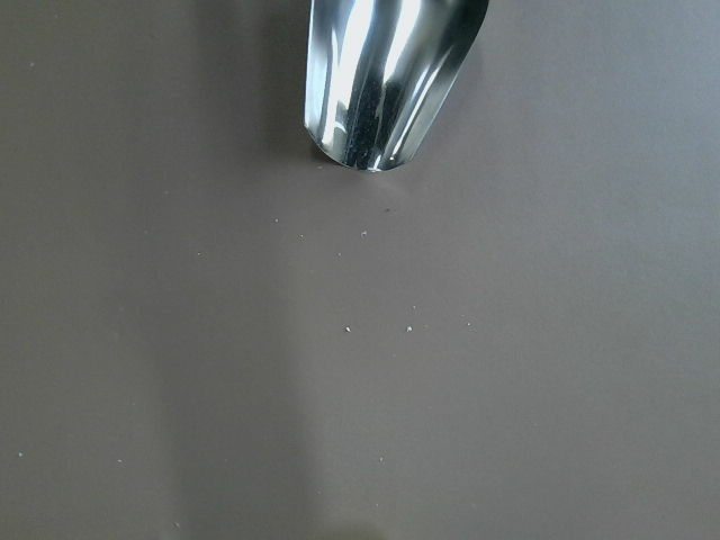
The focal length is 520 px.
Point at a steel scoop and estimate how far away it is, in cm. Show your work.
Position in the image: (383, 80)
Edge pixels: (305, 86), (452, 86)
Size in the image = 452 - 305 = 147 px
Physical size ≈ 8.6 cm
Distance from the camera = focal length · physical size / size in the image = 520 · 8.6 / 147 = 30.4 cm
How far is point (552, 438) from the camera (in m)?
0.336
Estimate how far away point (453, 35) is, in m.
0.294
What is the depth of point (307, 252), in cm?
33.0
